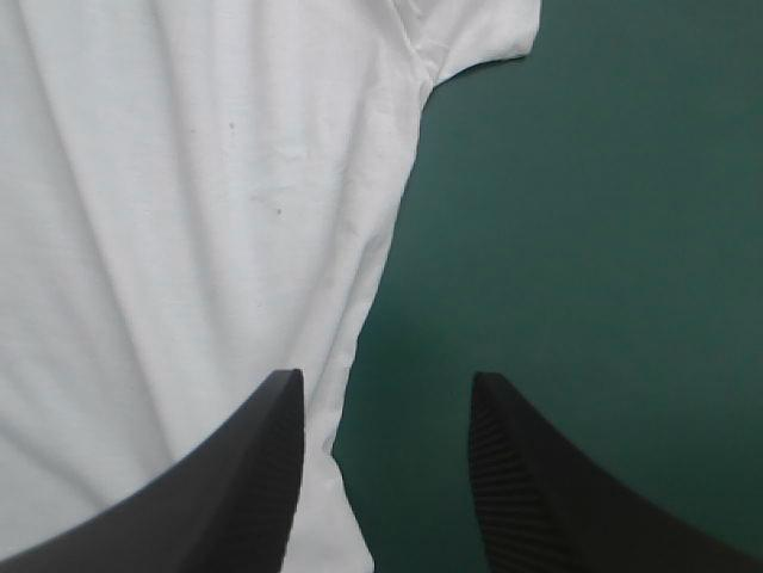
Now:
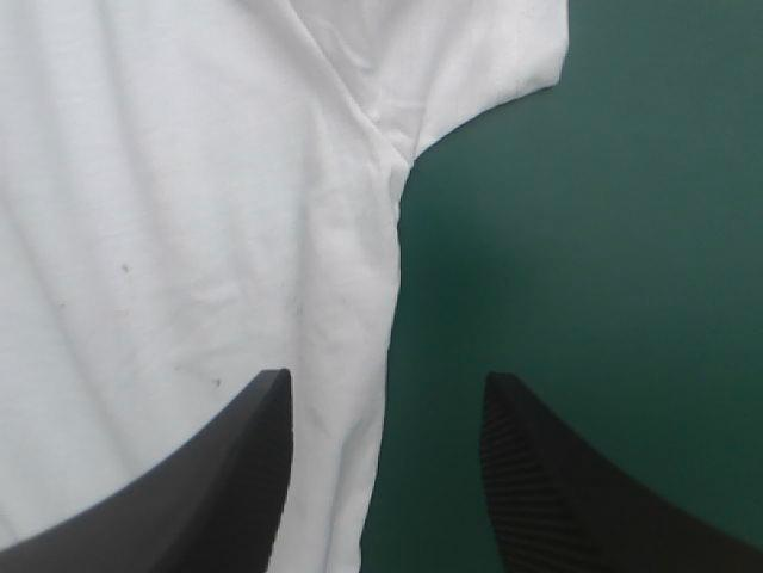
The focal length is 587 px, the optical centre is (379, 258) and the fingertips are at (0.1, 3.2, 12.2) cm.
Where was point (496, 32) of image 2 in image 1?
[497, 19]
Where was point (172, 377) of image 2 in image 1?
[248, 204]
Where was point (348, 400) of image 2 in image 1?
[372, 219]
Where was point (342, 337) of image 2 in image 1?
[376, 177]
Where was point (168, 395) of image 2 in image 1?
[243, 215]
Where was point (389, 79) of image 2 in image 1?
[431, 27]
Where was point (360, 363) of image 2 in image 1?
[384, 197]
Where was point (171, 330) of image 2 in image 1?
[254, 172]
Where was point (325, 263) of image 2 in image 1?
[371, 132]
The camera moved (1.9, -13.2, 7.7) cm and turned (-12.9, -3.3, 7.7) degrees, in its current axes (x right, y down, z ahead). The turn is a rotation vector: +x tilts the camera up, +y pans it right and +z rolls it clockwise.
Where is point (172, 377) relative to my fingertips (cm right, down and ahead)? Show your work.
Match in image 1: (248, 204)
Lens distortion: small
Without the rotation = (248, 204) rotated by (12.9, 3.3, -7.7) degrees = (263, 84)
Disparity in y = 84 - 377 = -293 px
Pixels from centre = 84 - 258 = -174 px
Depth = (focal length * move down - pixels from centre * move ahead) / disparity = (587 * (-13.2) - (-174) * 7.7) / (-293) = (-7748.4 - (-1339.8)) / (-293) = -6408.6 / (-293) = 21.9 cm
Right of the camera = (x - centre x) * depth / focal length = (172 - 379) * 21.9 / 587 = -7.7 cm
Down from the camera = (y - centre y) * depth / focal length = (377 - 258) * 21.9 / 587 = 4.4 cm
From the fingertips = (right, down, depth) - fingertips = (-7.7, 4.4, 21.9) - (0.1, 3.2, 12.2) = (-7.8, 1.2, 9.7) cm
Would the fingertips close on that exact spot? no
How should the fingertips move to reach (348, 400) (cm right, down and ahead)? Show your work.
Match in image 1: (372, 219)
Lens distortion: small
Without the rotation = (372, 219) rotated by (12.9, 3.3, -7.7) degrees = (392, 81)
Disparity in y = 81 - 400 = -319 px
Pixels from centre = 81 - 258 = -177 px
Depth = (focal length * move down - pixels from centre * move ahead) / disparity = (587 * (-13.2) - (-177) * 7.7) / (-319) = (-7748.4 - (-1362.9)) / (-319) = -6385.5 / (-319) = 20.0 cm
Right of the camera = (x - centre x) * depth / focal length = (348 - 379) * 20.0 / 587 = -1.1 cm
Down from the camera = (y - centre y) * depth / focal length = (400 - 258) * 20.0 / 587 = 4.8 cm
From the fingertips = (right, down, depth) - fingertips = (-1.1, 4.8, 20.0) - (0.1, 3.2, 12.2) = (-1.2, 1.6, 7.8) cm
Would the fingertips close on that exact spot? no
